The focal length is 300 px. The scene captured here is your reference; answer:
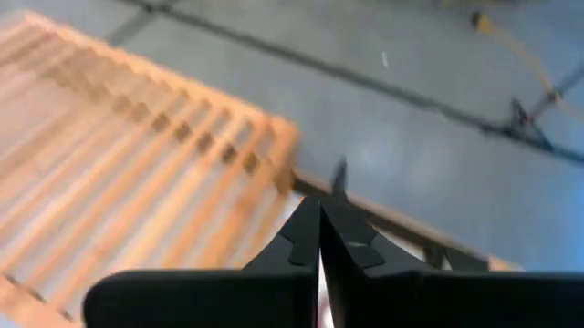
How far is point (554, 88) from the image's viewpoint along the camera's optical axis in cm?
100.0

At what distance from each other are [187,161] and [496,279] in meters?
0.28

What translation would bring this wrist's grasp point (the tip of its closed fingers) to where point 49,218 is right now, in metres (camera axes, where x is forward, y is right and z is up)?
(0.133, -0.210, -0.026)

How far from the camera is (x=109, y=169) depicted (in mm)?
276

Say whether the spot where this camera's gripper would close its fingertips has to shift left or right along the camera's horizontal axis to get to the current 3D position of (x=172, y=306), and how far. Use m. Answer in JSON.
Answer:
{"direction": "left", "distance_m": 0.025}

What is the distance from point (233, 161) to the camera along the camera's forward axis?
0.29 metres

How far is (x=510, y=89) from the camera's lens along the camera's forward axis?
992 millimetres

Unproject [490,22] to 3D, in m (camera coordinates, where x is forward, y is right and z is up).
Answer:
(1.190, 0.811, 0.579)

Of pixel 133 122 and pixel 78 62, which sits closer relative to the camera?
pixel 133 122

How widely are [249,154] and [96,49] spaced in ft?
0.80

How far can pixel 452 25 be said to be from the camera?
1.17 metres

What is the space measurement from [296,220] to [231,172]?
0.669 feet

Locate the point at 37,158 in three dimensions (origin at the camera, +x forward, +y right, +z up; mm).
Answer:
(276, -239, 6)

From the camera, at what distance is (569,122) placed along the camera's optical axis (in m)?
0.91

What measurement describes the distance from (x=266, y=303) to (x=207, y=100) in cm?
31.7

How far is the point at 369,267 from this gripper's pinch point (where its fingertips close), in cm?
4.9

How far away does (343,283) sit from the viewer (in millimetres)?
76

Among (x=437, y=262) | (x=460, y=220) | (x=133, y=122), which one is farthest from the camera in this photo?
(x=460, y=220)

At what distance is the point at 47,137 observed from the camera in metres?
0.29

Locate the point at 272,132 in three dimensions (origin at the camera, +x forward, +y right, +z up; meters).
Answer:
(0.315, -0.020, 0.034)

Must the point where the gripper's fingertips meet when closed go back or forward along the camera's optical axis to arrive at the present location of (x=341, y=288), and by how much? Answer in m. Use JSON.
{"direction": "back", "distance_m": 0.032}

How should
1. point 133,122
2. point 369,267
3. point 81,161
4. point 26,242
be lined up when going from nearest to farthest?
1. point 369,267
2. point 26,242
3. point 81,161
4. point 133,122

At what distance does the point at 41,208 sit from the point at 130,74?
17.1cm

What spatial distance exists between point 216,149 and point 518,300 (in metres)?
0.28

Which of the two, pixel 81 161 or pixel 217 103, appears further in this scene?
pixel 217 103

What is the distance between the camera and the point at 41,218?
0.24 metres

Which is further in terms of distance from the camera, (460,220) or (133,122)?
(460,220)
